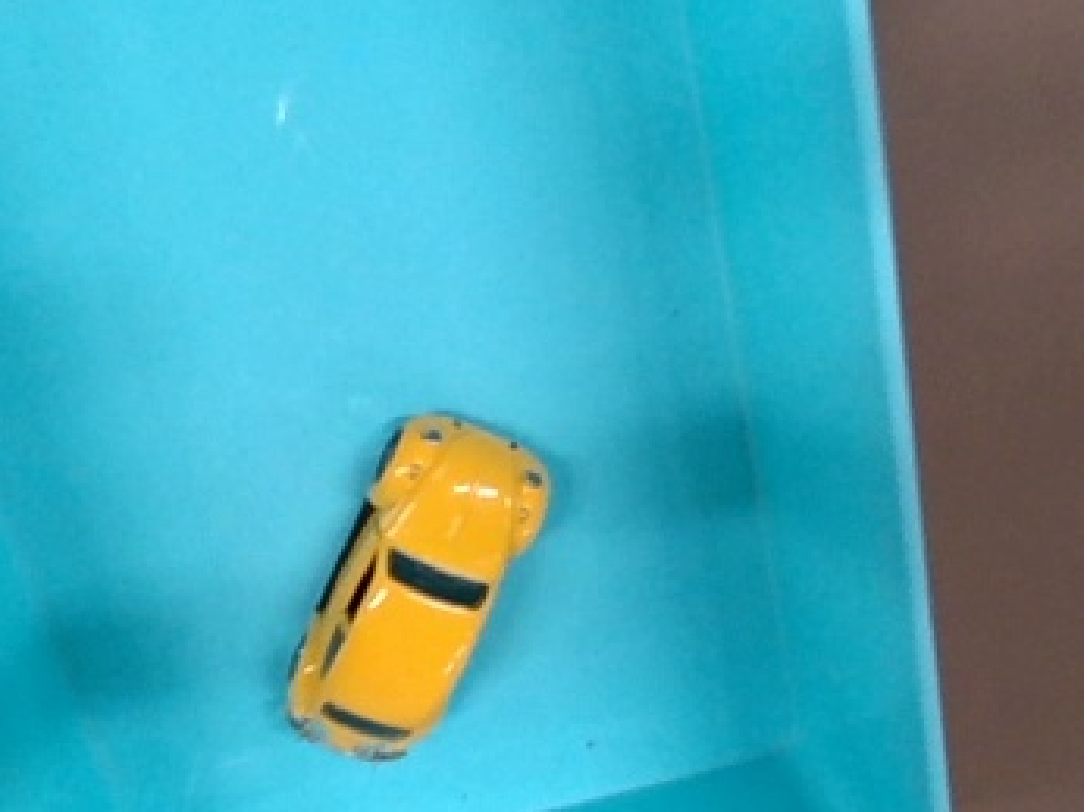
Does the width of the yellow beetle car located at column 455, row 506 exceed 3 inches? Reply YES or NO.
NO

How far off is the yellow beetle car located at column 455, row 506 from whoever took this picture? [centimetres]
About 33.6 centimetres

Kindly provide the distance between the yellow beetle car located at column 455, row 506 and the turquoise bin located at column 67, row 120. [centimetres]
About 14.3 centimetres

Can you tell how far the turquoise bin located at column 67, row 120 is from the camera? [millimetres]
About 311 millimetres

